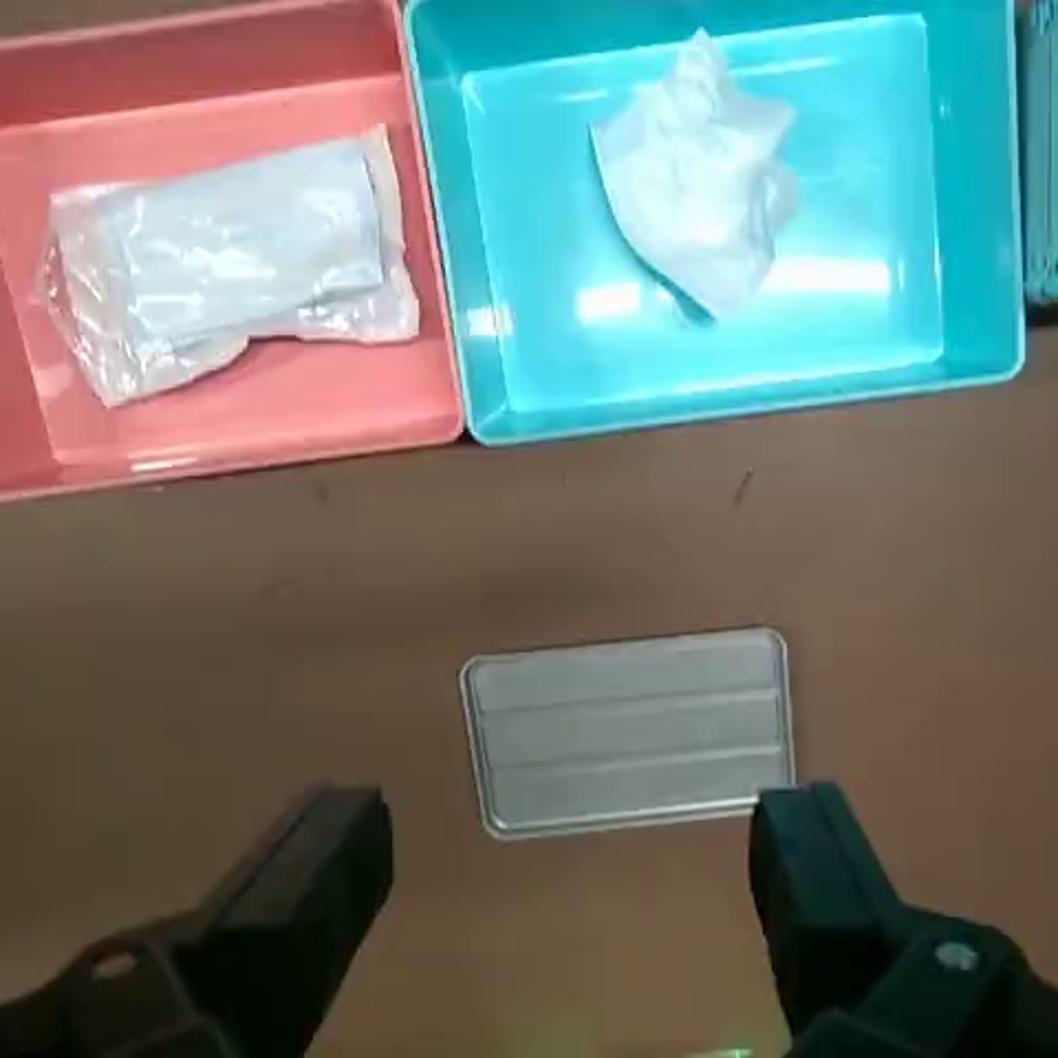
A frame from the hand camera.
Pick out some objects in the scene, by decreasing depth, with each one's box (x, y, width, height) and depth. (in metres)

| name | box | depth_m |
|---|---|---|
| blue plastic tray | [406, 0, 619, 445] | 0.564 |
| crumpled white tissue | [593, 31, 205, 286] | 0.543 |
| clear plastic package | [35, 128, 384, 278] | 0.535 |

